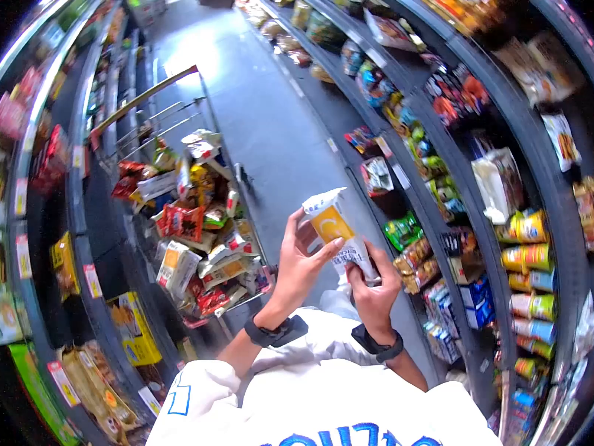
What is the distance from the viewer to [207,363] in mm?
280

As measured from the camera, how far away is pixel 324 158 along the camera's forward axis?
1355mm

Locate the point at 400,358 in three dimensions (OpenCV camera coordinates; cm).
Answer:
(17.4, 23.0, 30.6)

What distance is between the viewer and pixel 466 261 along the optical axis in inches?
27.31

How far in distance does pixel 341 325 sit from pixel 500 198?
0.60 metres

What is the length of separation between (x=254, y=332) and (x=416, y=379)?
12.55 inches

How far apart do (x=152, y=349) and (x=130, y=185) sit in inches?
22.69

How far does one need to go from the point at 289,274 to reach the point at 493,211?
0.67 m

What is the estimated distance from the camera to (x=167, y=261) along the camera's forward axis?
584mm

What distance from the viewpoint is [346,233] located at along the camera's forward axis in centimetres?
29.0

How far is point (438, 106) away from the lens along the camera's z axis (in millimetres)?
588

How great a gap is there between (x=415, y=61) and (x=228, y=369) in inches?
43.35

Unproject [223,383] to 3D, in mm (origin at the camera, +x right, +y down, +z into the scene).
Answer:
(-117, 247, 276)

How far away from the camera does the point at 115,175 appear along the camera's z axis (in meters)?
0.61

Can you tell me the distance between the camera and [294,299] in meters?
0.28

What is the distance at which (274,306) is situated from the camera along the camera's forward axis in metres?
0.28

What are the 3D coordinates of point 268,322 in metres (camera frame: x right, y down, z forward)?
(-0.039, 0.134, 0.286)
